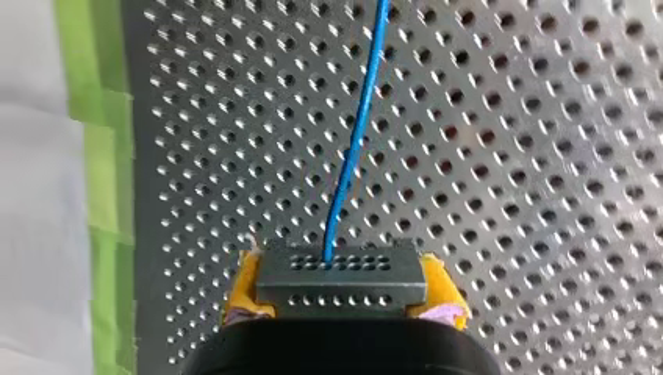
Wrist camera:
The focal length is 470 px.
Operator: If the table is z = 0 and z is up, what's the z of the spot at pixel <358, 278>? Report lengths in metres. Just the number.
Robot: 0.174
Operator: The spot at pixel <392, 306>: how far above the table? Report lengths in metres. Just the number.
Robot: 0.174
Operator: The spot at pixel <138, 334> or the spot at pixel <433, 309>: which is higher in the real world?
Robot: spot at pixel <433, 309>
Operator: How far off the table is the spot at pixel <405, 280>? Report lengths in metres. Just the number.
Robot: 0.171
